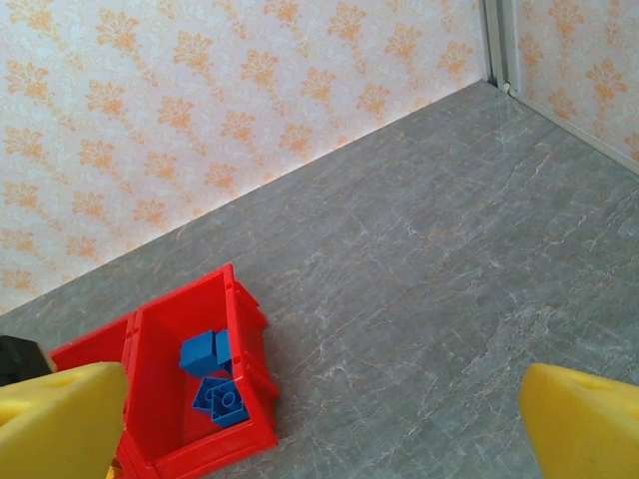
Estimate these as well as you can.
1. Should a centred tool travel away from or towards the right side of the frame to grab the blue lego at (198, 358)?
away from
2. I want a half-size crop that includes the part of the red tray at (170, 441). Which half do I discard, right or left?
right
